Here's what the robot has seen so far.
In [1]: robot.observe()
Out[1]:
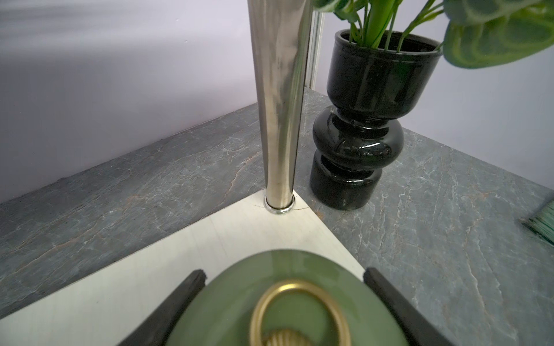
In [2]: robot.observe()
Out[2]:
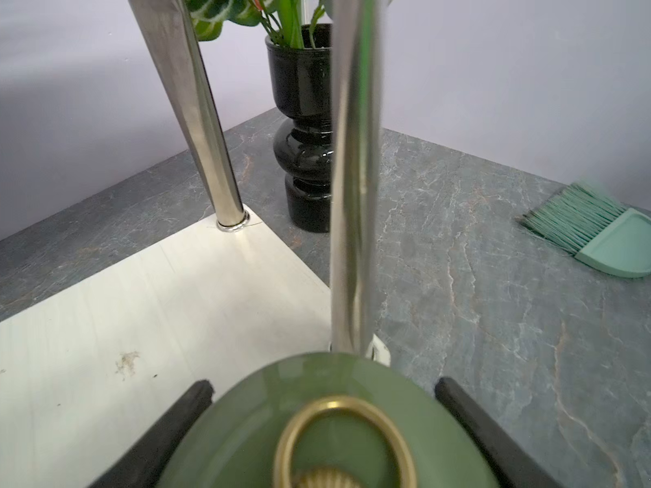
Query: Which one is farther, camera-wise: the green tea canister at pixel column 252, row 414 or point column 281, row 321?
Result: Point column 281, row 321
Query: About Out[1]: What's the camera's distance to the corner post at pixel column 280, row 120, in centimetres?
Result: Around 12.9 centimeters
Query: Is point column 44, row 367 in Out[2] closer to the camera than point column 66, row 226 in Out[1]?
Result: Yes
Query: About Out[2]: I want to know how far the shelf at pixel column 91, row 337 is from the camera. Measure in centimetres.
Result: Around 17.9 centimeters
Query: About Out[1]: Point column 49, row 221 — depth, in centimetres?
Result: Around 24.1 centimeters
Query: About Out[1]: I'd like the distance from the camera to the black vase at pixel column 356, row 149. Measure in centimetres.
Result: Around 20.9 centimeters
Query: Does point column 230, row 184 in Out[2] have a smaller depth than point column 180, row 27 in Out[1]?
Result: Yes
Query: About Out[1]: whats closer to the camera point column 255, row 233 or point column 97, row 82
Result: Point column 255, row 233
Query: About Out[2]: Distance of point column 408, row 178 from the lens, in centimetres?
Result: Around 40.7 centimeters
